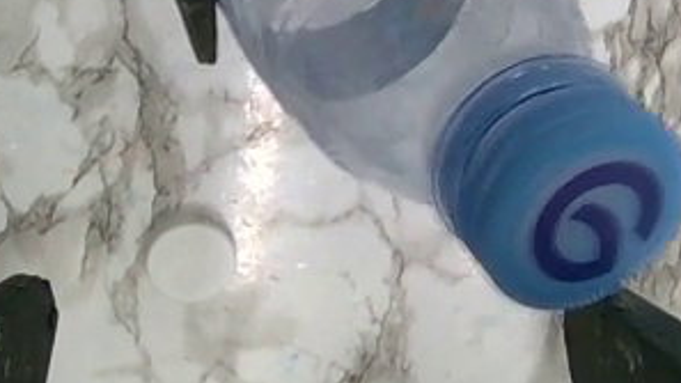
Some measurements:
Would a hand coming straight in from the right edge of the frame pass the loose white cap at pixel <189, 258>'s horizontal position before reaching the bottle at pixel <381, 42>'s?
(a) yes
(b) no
(b) no
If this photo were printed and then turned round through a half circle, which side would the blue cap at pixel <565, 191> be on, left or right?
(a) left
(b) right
(a) left
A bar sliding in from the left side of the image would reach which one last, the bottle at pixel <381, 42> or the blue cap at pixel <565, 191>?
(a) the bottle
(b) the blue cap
(b) the blue cap
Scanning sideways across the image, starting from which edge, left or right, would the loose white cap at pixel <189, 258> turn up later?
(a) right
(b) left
(a) right
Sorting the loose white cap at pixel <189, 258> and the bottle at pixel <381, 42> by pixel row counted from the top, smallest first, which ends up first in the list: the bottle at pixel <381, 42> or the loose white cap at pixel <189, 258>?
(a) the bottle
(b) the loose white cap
(a) the bottle
